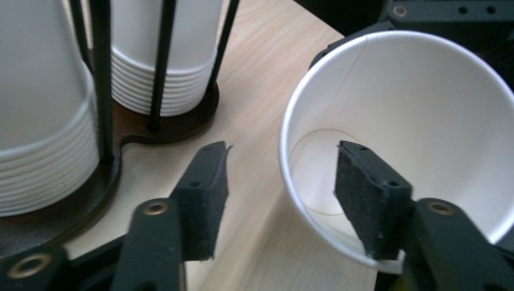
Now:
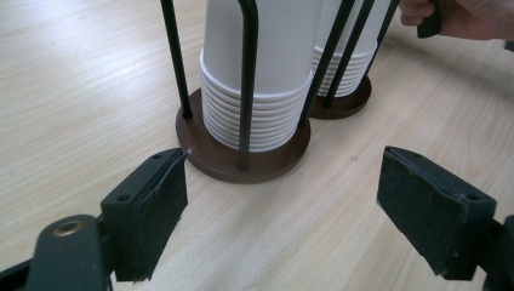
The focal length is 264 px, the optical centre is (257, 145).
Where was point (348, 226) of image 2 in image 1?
out of view
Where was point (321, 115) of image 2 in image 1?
[147, 141]
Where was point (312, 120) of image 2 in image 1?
[131, 147]
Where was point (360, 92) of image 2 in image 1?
[205, 107]
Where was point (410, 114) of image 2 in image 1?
[260, 133]
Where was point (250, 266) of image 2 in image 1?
out of view
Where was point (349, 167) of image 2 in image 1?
hidden
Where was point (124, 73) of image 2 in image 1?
out of view
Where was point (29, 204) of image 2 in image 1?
out of view
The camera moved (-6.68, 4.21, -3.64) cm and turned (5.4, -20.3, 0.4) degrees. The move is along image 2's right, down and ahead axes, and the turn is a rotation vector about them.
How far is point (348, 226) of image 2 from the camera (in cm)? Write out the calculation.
Match in image 1: out of view, so can't triangulate
Depth ≈ 17.6 cm
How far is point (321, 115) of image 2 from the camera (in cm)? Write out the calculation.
Match in image 1: (147, 141)
Lens distortion: small
With the camera's turn undone = (147, 141) rotated by (-5.4, 20.3, -0.4) degrees = (246, 166)
Disparity in x = 246 - 321 = -75 px
Pixels from centre = 246 - 257 = -11 px
Depth = (focal length * move right - pixels from centre * move ahead) / disparity = (264 * (-6.68) - (-11) * (-3.64)) / (-75) = (-1763.52 - 40.04) / (-75) = -1803.56 / (-75) = 24.0 cm
